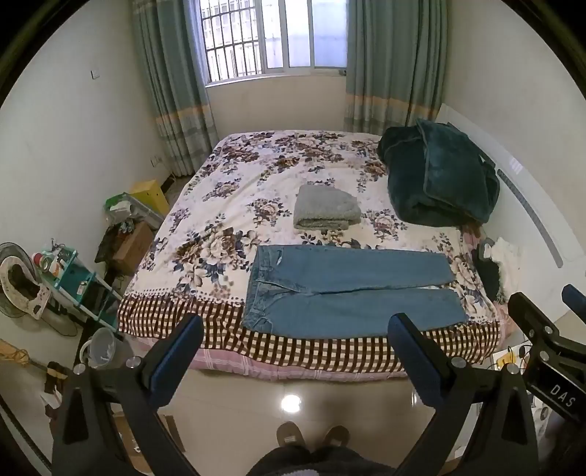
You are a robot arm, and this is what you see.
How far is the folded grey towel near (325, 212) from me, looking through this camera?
95.2 cm
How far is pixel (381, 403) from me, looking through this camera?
84.0 cm
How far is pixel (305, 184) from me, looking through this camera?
109.5 cm
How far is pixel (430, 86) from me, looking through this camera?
125.3 cm
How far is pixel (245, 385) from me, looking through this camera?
94.7 cm
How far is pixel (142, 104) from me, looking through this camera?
148.0 cm
